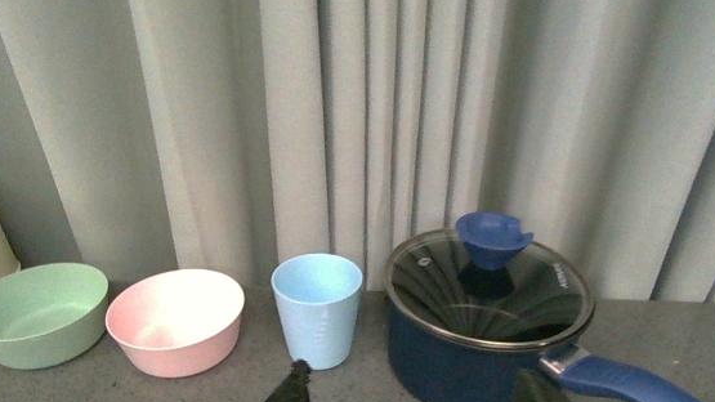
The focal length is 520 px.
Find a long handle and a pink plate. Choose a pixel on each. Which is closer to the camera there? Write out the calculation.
Long handle: pixel (589, 375), depth ~ 33.1 cm
Pink plate: pixel (174, 324), depth ~ 50.4 cm
Comparison: 33.1 < 50.4
Closer to the camera: long handle
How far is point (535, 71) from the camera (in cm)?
45.2
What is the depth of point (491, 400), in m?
0.384
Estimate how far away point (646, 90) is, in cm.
46.1
